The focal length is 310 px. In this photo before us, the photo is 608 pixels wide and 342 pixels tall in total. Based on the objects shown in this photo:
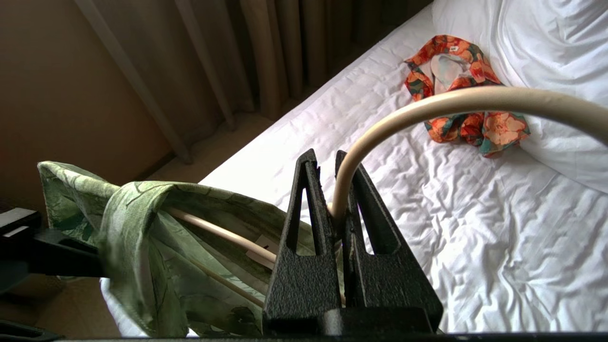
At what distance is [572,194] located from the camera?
766 millimetres

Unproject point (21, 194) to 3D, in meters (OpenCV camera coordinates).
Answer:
(-1.350, 0.101, 1.442)

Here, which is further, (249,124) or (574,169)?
(249,124)

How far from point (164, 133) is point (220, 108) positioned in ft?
1.18

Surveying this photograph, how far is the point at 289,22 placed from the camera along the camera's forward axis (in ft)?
5.14

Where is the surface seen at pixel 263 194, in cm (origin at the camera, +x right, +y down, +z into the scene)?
(-11.3, 5.8, 82.4)

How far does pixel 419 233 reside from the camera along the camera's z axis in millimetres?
743

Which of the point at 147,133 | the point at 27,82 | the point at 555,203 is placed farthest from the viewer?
the point at 147,133

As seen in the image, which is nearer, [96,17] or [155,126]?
[96,17]

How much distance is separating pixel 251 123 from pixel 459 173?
1.46 metres

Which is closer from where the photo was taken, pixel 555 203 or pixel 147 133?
pixel 555 203

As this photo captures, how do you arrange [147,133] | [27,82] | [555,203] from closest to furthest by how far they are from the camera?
[555,203], [27,82], [147,133]

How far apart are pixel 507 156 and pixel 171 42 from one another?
1567mm

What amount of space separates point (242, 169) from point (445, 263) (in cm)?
57.0

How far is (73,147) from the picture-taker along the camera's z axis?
1.51 m

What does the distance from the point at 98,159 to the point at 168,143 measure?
1.317 feet

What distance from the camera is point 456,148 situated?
86.6cm

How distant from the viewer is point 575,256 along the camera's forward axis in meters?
0.68

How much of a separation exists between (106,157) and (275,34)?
3.713 feet

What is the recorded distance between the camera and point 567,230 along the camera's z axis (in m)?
0.72

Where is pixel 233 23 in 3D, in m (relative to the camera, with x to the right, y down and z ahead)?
(-0.388, -0.813, 1.653)

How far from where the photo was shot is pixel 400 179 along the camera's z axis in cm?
82.6

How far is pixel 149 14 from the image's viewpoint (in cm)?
140.8
